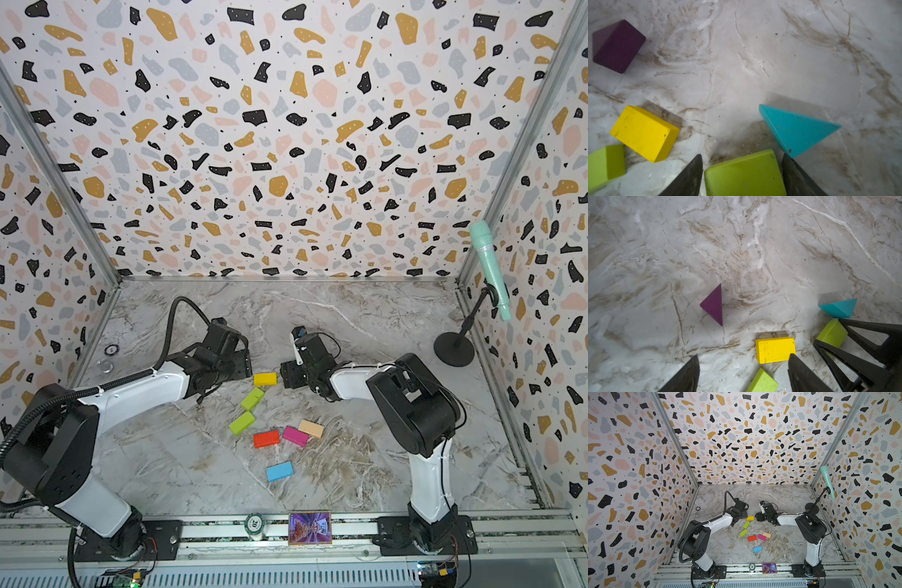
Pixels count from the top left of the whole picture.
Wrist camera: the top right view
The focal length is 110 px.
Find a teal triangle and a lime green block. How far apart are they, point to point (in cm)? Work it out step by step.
Teal triangle: at (795, 128), depth: about 7.7 cm
Lime green block: at (744, 174), depth: about 8.3 cm
Offset in the image plane: about 5.0 cm
Depth offset = 8.3 - 7.7 = 0.6 cm
Total distance = sqrt(offset in the image plane^2 + depth offset^2) = sqrt(5.0^2 + 0.6^2) = 5.0 cm
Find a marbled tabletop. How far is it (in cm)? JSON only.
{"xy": [758, 59], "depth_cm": 12.8}
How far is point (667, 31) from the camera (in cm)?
15.7
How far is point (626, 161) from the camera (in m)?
0.114
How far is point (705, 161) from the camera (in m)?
0.106
